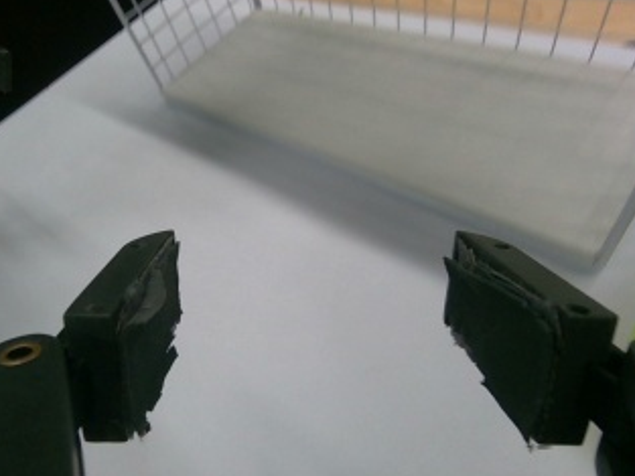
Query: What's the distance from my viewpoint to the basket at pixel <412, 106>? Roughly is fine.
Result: 337 mm
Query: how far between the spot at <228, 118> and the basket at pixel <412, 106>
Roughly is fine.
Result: 155 mm
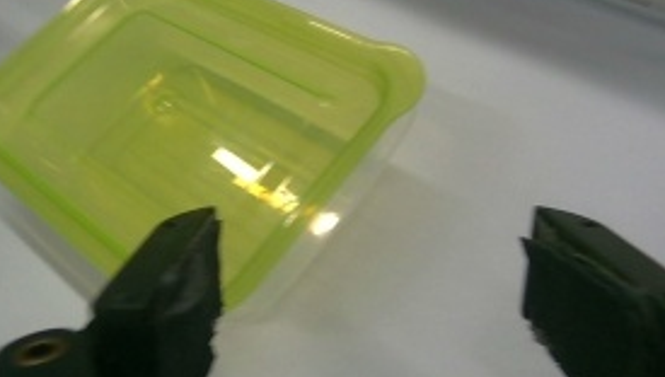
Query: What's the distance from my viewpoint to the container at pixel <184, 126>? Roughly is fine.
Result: 227 mm
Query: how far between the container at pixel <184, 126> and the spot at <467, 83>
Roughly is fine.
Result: 122 mm
